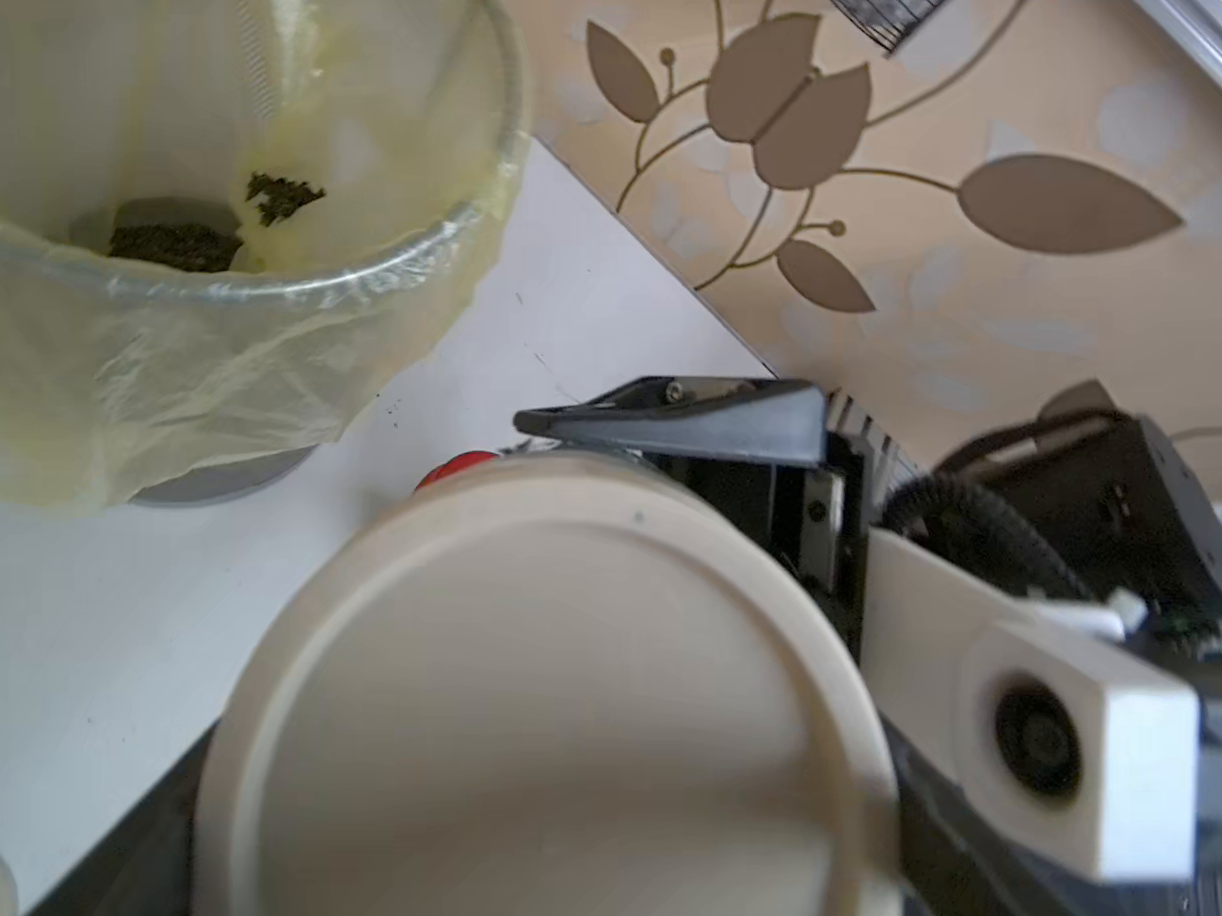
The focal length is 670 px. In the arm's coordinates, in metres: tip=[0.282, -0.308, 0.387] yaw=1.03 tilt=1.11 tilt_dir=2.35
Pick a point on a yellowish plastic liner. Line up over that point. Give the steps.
Yellowish plastic liner: pixel (513, 109)
Where the gripper would land: (553, 745)
Gap right in the picture: about 0.020 m, ignoring height (the point only appears left of the landing spot because of the viewpoint)
Gap up in the picture: about 0.235 m
Picture right, in the arm's axes = (cos(yaw), sin(yaw)) = (cos(1.03), sin(1.03)) = (0.515, 0.857)
Picture up, in the arm's axes = (-sin(yaw), cos(yaw)) = (-0.857, 0.515)
Move = gap right * picture right + gap up * picture up = 0.020 * (0.515, 0.857) + 0.235 * (-0.857, 0.515) = (-0.191, 0.138) m
New position = tip + move = (0.282, -0.308) + (-0.191, 0.138) = (0.091, -0.170) m
Distance to move = sqrt((-0.191)^2 + 0.138^2) = 0.236 m
Lined up already (within 0.02 m)? 0.236 >= 0.02, so no
